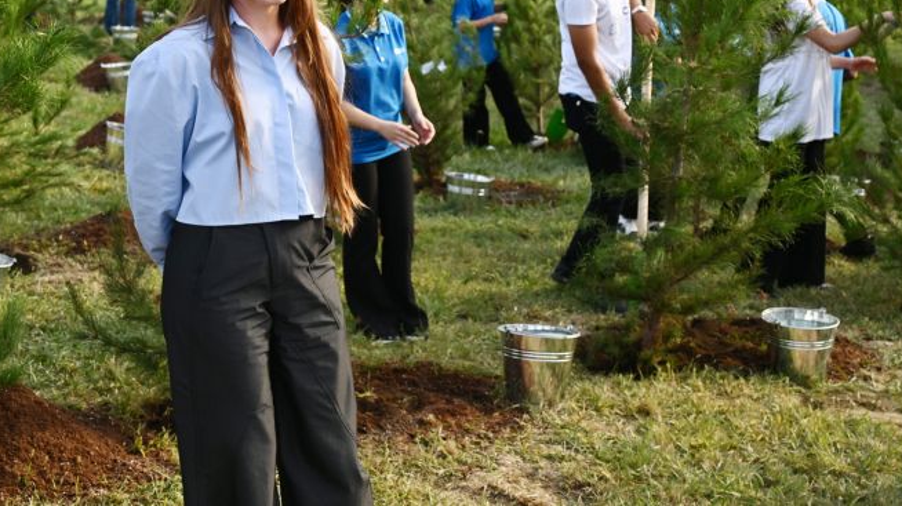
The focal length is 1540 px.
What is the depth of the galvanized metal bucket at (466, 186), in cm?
955.5
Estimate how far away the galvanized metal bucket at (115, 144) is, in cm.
975.8
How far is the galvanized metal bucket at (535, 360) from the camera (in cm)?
559.8
